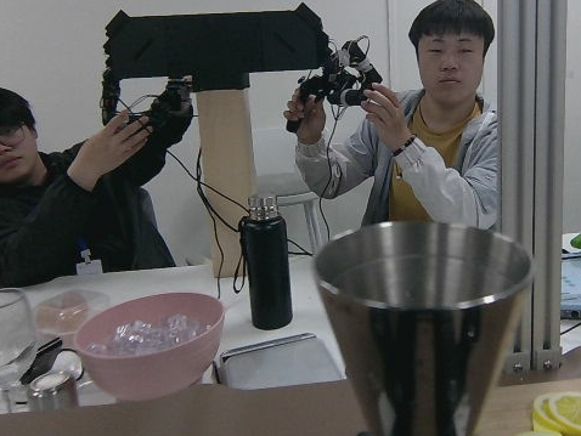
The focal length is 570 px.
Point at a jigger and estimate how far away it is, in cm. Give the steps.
Pixel: (433, 339)
Opposite edges: (336, 335), (513, 335)
Size in pixels = 513 − 336 = 177 px
Real size ≈ 4.2 cm
Distance = focal length × real size / size in pixels = 570 × 4.2 / 177 = 13.5 cm
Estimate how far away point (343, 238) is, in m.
0.205
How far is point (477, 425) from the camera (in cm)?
14.4
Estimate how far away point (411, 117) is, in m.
1.515
